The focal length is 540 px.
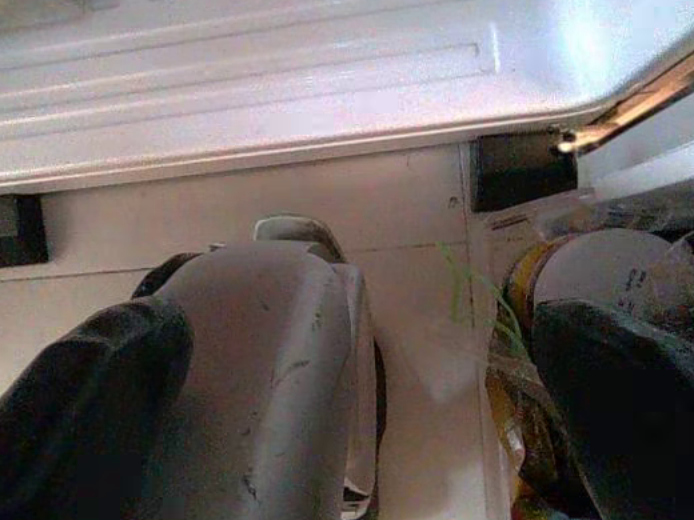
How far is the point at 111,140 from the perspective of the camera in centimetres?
41.5

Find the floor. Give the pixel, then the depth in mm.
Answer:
(415,248), 492 mm

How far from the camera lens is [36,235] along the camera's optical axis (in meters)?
0.520

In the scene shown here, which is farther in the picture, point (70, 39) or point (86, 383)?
point (70, 39)

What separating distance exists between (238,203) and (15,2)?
0.738 feet

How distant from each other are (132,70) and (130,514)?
0.399 meters

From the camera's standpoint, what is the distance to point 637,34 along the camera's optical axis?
0.332 metres

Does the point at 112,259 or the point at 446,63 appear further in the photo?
the point at 112,259

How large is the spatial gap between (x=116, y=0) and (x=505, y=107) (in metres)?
0.292

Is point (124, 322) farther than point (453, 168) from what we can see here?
No

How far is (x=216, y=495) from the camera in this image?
8.9cm

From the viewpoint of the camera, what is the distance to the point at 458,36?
369mm

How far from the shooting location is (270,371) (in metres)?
0.114

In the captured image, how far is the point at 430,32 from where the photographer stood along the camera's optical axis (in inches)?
14.61

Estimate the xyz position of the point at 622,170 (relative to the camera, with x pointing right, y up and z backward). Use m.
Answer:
(0.180, 0.059, -0.357)

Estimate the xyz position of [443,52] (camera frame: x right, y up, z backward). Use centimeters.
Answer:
(6.6, 14.2, -37.1)

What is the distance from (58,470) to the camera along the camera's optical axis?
60 mm

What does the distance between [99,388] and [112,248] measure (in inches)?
19.42
